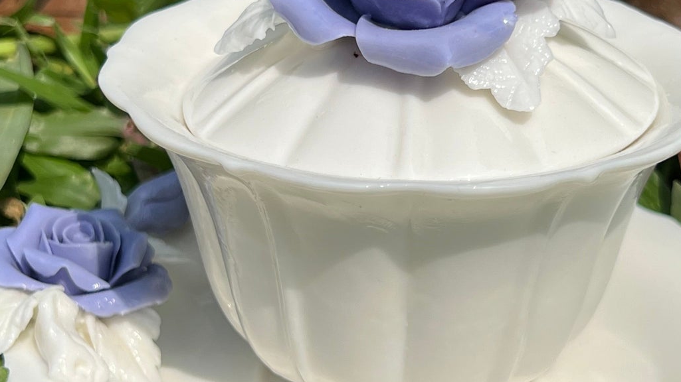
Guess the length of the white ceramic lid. 7.5 cm
